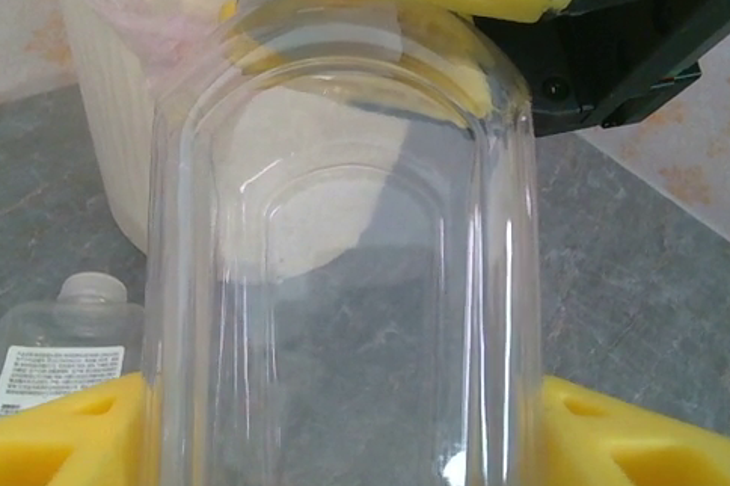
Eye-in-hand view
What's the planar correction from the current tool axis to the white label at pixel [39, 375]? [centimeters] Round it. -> left: 15, down: 15
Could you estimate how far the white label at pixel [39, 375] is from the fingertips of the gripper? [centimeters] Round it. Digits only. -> 27
